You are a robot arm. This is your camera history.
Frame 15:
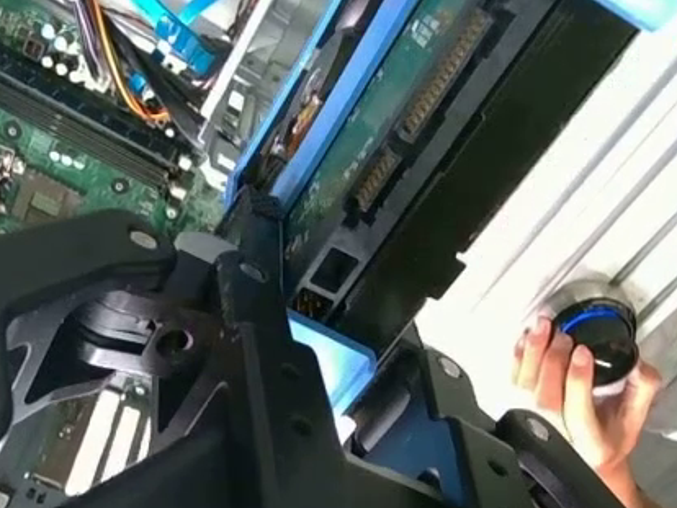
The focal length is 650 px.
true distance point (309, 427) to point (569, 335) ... 443 mm
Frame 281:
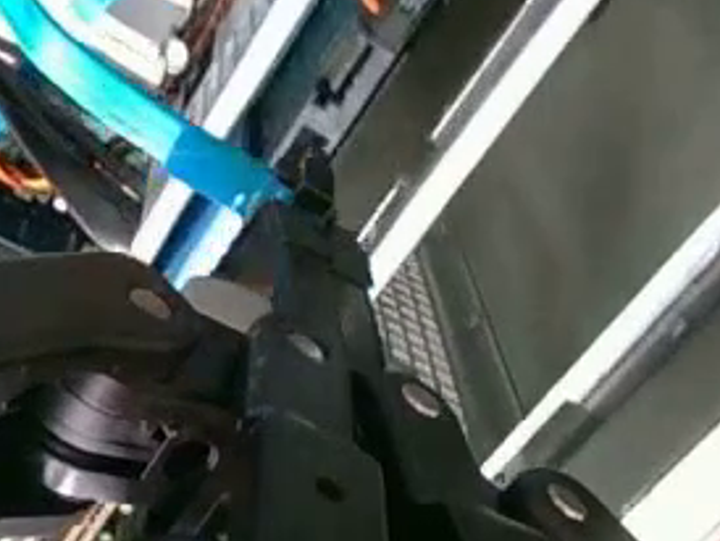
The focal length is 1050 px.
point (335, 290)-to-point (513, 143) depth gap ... 183 mm
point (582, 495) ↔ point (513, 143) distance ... 215 mm
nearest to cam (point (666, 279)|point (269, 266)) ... point (269, 266)
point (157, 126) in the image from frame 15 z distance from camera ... 391 mm
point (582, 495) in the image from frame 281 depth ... 124 mm
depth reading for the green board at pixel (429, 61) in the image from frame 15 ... 115 mm
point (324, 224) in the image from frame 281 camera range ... 157 mm
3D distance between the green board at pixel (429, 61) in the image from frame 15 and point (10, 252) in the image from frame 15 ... 75 mm
